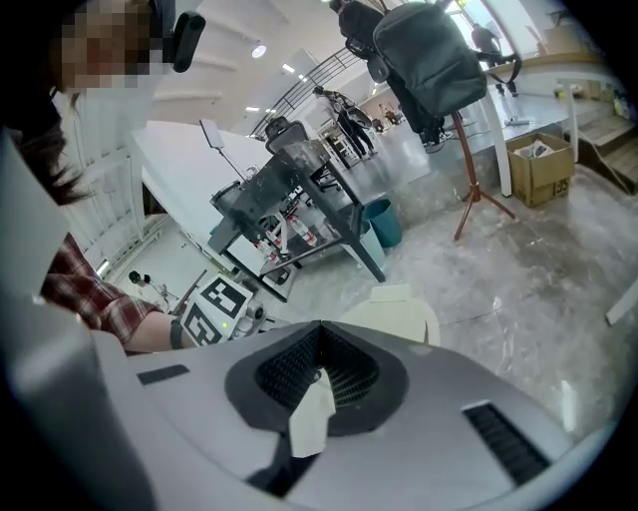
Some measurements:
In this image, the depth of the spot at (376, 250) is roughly 89.7 cm.
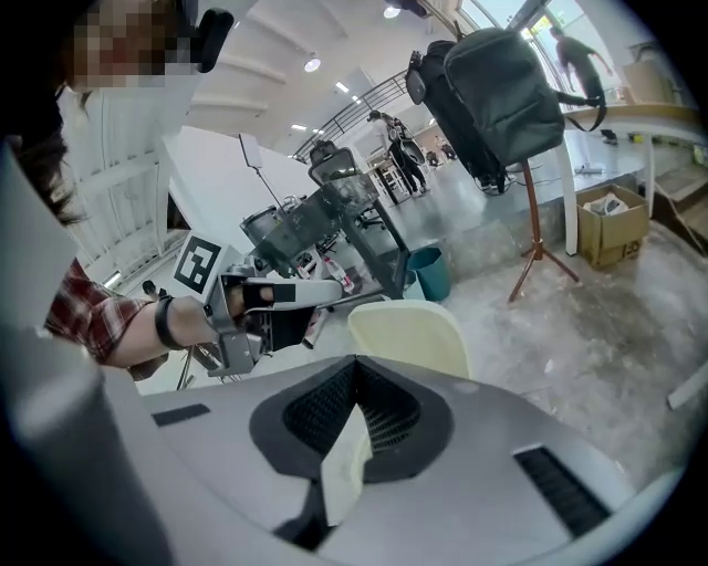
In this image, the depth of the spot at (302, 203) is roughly 54.7 cm.
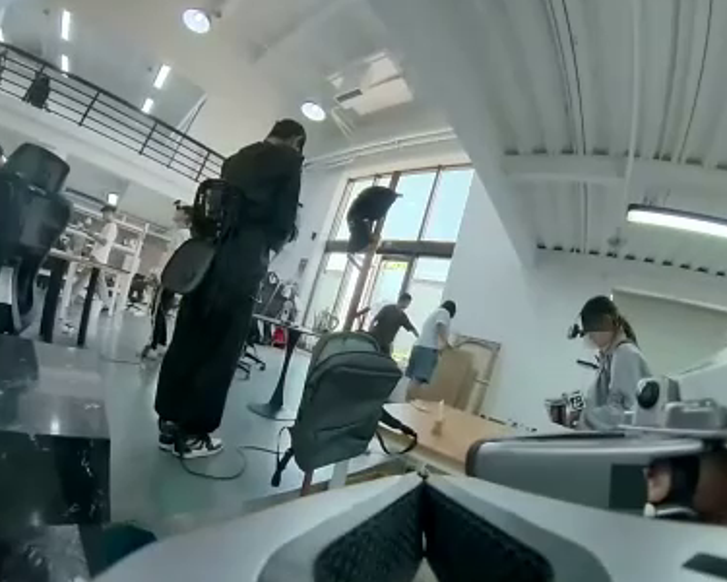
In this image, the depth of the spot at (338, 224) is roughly 644.6 cm.
